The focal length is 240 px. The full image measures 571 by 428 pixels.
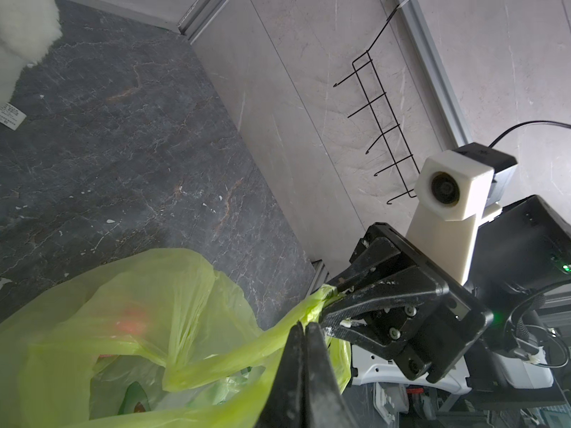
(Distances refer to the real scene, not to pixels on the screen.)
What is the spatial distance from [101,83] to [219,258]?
0.33 m

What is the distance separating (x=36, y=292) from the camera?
0.919 ft

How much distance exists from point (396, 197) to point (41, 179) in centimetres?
65.7

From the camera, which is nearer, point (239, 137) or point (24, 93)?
point (24, 93)

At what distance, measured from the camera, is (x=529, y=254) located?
16.7cm

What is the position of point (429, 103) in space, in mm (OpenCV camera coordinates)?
(322, -232, 502)

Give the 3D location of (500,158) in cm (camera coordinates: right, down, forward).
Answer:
(12.3, -2.9, 12.5)

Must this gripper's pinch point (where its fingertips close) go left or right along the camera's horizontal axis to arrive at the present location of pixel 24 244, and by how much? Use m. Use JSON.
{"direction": "left", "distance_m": 0.289}

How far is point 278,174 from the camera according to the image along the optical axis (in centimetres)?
72.8

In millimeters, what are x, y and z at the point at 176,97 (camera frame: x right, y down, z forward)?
(-231, -236, 527)

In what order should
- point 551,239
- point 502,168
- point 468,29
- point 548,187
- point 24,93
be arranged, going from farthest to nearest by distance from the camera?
1. point 548,187
2. point 468,29
3. point 24,93
4. point 551,239
5. point 502,168

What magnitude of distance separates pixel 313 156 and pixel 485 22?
43.6cm

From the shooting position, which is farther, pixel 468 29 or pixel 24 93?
pixel 468 29

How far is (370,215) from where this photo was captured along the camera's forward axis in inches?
25.85

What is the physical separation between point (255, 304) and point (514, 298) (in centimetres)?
42.2

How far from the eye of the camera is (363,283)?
15.6 centimetres

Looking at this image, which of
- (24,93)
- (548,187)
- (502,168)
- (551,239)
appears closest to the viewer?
(502,168)

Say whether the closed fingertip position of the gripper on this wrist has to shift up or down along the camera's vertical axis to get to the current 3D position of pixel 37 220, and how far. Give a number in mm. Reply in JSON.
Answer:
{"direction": "up", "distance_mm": 41}

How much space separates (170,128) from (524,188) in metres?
0.76

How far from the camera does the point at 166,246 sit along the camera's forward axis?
0.40 m

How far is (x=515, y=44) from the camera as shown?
1.351ft

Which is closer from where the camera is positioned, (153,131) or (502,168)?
(502,168)

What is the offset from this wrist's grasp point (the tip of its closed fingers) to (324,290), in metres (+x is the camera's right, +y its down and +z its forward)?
(0.016, -0.004, 0.047)

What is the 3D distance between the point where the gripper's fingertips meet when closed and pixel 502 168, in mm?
133

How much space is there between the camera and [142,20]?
0.54m

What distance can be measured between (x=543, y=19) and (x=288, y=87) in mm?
518

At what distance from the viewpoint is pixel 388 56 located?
0.50 meters
